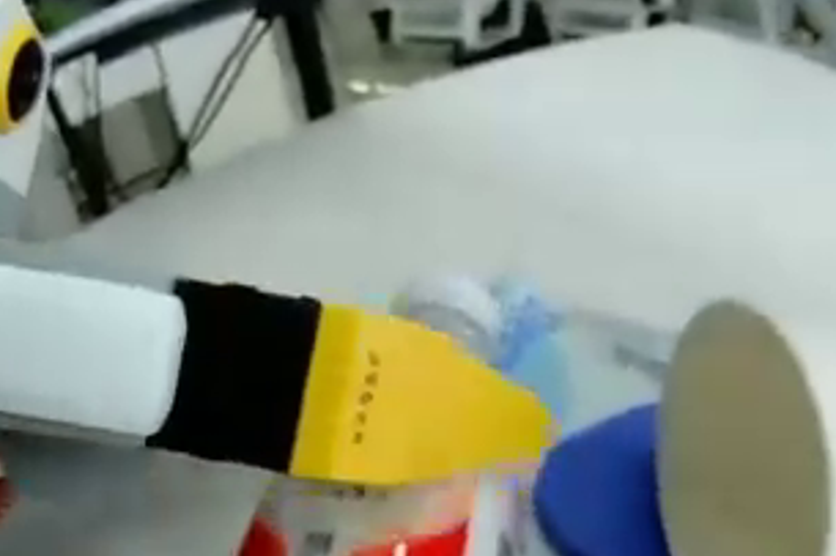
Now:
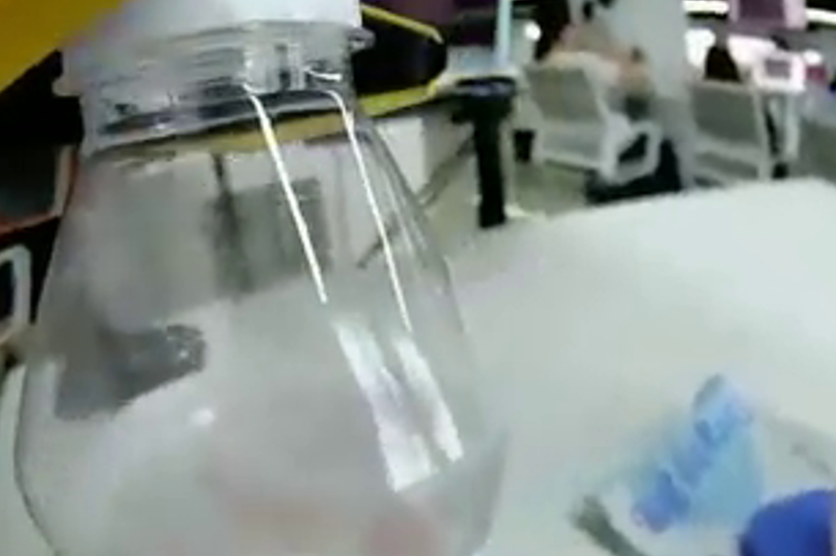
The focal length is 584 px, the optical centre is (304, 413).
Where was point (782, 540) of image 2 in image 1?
[588, 484]
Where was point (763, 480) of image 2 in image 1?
[572, 401]
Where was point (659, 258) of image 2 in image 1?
[483, 128]
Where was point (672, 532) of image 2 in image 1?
hidden
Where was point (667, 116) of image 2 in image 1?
out of view
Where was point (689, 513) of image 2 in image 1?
hidden
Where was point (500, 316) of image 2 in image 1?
[284, 226]
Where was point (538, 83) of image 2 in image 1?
out of view
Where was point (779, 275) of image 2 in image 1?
[629, 130]
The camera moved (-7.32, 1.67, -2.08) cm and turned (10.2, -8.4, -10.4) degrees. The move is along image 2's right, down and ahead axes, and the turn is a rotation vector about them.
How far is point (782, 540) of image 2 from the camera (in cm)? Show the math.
Match in image 1: (588, 484)
Lens distortion: too large to triangulate
Depth ≈ 14.8 cm
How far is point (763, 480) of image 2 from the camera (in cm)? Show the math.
Match in image 1: (572, 401)
Lens distortion: too large to triangulate
Depth ≈ 17.6 cm
